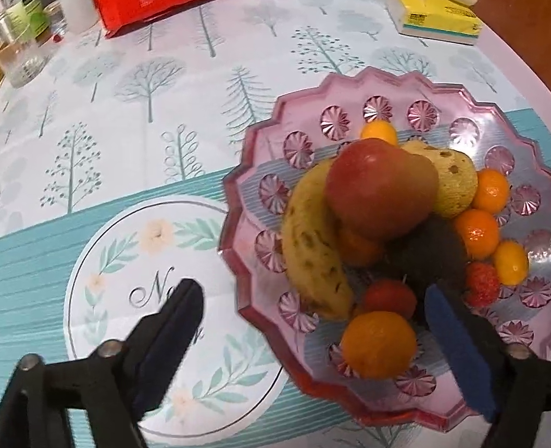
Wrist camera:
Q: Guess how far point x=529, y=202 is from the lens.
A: 21.0 centimetres
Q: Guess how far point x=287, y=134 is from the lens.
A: 23.2 centimetres
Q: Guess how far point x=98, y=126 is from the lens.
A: 32.0 centimetres
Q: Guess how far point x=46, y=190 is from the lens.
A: 28.5 centimetres
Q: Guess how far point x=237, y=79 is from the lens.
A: 34.1 centimetres
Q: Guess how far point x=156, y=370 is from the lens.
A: 7.9 centimetres
